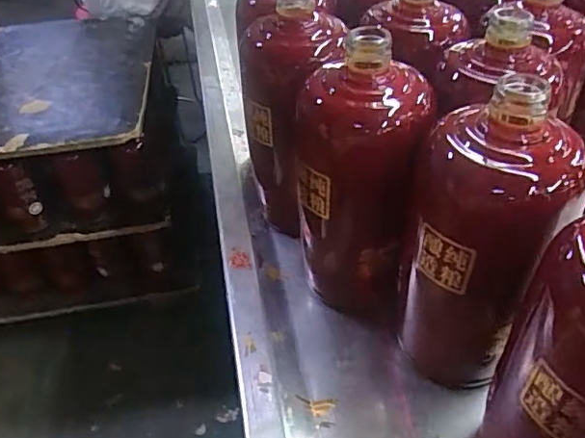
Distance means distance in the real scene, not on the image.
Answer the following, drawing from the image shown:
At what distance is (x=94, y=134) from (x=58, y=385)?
679 millimetres

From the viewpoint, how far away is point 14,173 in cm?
99.6

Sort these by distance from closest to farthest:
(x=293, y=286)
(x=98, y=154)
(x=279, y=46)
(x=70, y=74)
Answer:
(x=279, y=46) < (x=293, y=286) < (x=98, y=154) < (x=70, y=74)

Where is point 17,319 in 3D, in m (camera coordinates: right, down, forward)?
(-0.614, 0.224, 1.224)

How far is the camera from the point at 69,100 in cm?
104.0

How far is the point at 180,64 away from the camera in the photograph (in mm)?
2032

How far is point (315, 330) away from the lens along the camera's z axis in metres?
0.382

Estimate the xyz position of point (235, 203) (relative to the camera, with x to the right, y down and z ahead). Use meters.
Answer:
(-0.053, -0.015, 0.509)

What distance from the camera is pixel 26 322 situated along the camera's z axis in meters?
1.263

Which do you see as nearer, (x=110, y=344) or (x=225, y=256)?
(x=225, y=256)

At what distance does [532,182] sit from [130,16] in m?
1.339

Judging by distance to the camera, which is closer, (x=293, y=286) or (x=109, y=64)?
(x=293, y=286)

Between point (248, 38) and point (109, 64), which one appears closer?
point (248, 38)

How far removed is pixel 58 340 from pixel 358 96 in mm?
1202

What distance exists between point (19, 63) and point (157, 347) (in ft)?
2.349

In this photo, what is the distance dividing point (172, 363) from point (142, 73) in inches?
26.33

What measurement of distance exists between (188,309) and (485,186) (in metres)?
1.070

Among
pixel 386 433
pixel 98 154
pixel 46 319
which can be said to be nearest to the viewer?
pixel 386 433

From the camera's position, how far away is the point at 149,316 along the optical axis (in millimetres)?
1266

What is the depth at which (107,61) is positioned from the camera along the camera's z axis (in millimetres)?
1187

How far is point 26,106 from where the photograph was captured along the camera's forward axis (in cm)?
103.7

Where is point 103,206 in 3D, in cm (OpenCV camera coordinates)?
(-36.6, -2.4, 105.3)

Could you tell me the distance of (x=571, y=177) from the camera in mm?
256
